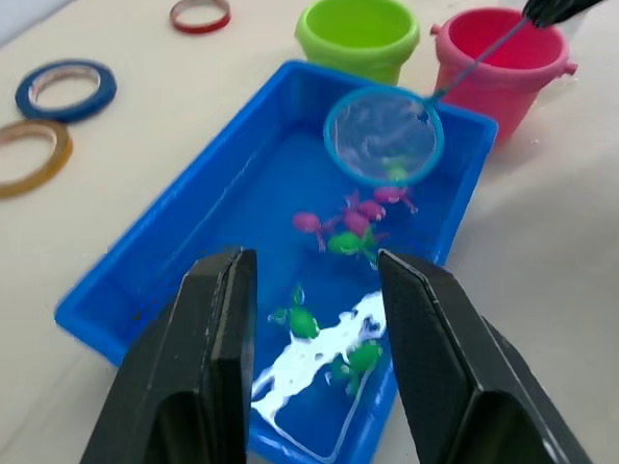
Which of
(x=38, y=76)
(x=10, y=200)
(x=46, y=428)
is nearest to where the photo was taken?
(x=46, y=428)

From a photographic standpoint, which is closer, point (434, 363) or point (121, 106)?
point (434, 363)

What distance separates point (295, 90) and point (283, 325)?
22.4cm

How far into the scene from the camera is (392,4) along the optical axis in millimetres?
435

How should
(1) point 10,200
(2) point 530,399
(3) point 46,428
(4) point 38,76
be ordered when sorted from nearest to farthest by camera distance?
1. (2) point 530,399
2. (3) point 46,428
3. (1) point 10,200
4. (4) point 38,76

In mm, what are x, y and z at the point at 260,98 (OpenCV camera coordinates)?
(-43, -114, 351)

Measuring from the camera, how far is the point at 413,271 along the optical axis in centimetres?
8.0

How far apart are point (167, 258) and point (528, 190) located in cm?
33.8

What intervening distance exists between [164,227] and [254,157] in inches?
4.52

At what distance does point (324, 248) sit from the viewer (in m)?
0.327

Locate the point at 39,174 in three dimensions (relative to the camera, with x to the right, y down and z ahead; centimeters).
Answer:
(-27.2, -5.8, 40.7)

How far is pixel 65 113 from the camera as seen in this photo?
46.2 cm

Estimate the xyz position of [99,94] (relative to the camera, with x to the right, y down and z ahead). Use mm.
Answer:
(-248, -162, 478)

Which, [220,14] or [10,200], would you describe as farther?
[220,14]

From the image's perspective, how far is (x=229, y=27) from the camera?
1.934ft

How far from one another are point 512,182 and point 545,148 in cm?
7.2

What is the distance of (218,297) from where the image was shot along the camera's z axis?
69 millimetres

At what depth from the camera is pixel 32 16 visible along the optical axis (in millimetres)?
577

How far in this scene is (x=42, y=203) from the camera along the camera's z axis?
397mm

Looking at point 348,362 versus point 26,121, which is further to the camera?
point 26,121

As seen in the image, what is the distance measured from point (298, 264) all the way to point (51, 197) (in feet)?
0.871

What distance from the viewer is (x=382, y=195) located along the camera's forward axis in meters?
0.348

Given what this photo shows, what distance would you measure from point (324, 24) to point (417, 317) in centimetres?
43.3
